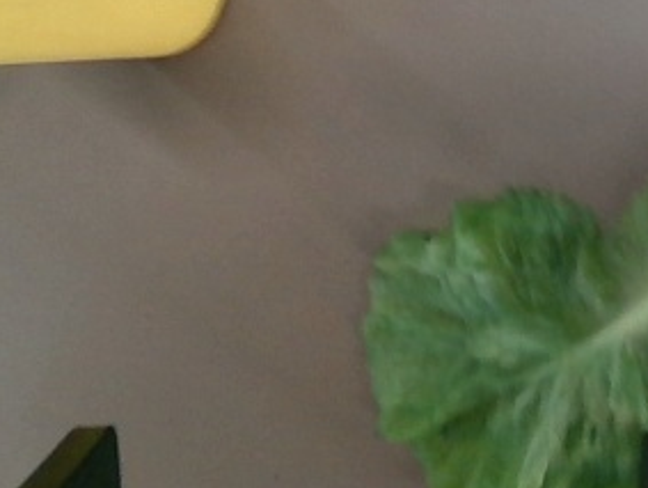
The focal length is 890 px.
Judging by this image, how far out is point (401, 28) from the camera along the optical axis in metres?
0.304

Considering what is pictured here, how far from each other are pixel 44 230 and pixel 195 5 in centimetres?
13.8

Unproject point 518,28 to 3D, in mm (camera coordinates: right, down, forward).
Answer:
(64, -71, 283)

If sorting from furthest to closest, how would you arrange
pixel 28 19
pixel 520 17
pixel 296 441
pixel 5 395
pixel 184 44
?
pixel 5 395, pixel 296 441, pixel 184 44, pixel 520 17, pixel 28 19

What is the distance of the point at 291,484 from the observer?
37.2cm

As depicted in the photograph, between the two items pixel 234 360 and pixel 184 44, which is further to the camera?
pixel 234 360

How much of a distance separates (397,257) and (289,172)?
0.181 ft

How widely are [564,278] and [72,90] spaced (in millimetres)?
222

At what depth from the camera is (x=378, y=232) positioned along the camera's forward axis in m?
0.327

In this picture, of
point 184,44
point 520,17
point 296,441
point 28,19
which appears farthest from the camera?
point 296,441

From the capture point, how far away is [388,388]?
0.328 meters

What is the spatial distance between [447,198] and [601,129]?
60 millimetres

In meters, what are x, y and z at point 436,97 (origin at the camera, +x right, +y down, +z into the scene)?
(0.039, -0.051, 0.303)

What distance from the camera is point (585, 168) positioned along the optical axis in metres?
0.283

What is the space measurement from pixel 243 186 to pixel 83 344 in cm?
11.5

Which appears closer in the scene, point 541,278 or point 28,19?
point 28,19

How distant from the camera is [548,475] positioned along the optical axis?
300 millimetres

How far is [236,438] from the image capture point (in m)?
0.380

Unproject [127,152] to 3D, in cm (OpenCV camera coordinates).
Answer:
(-8.0, -3.9, 37.6)

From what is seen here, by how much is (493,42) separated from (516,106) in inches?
0.90

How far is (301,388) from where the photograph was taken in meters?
0.359

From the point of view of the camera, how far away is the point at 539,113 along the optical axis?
0.939 ft
